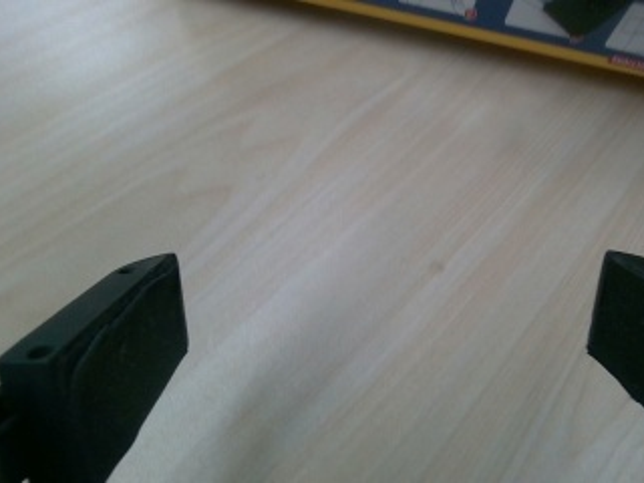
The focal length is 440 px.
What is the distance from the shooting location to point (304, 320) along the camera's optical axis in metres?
0.17

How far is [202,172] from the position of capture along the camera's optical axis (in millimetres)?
192

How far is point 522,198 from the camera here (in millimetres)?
198

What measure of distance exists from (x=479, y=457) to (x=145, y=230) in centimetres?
15.1

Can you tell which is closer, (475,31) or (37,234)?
(37,234)

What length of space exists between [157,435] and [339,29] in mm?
211

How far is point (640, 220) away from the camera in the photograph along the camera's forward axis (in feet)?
0.65

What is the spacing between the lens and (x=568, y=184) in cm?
20.3

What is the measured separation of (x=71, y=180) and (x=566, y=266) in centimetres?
21.3

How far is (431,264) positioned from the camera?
180 millimetres

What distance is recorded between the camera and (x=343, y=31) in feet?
0.78

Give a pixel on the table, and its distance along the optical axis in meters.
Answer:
(320, 202), 0.189 meters

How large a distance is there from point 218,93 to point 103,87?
52 mm

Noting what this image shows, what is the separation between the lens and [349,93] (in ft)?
0.71

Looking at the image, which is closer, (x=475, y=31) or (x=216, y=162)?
(x=216, y=162)

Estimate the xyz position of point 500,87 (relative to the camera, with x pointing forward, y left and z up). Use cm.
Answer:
(22.8, -9.5, 8.2)

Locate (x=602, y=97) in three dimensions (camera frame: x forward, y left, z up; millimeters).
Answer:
(231, -154, 79)

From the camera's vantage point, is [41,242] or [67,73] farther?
[67,73]
